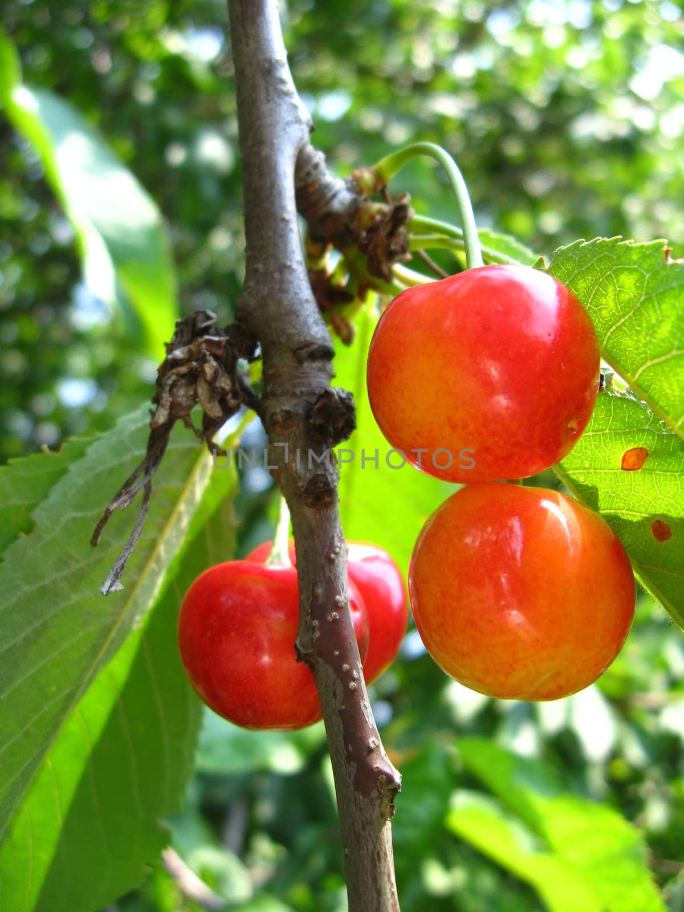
Seen from the camera, the ripe cherry @ (520, 592) lies at a depth of 11 centimetres.
From the look of it, the spot at pixel (49, 585) is 13 centimetres from the camera.
In this image, the depth of the green stem @ (456, 187) is roughly 13 centimetres.
Of the spot at pixel (321, 188) and the red cherry @ (484, 374), the one farther from the camera is the spot at pixel (321, 188).
The range from the camera to the spot at pixel (115, 754) is 14 centimetres.
Measured from the camera, the spot at pixel (66, 536) is 13 centimetres away.
The Euclidean distance from the ripe cherry @ (520, 592) to the spot at pixel (321, 188) measures 5 centimetres.
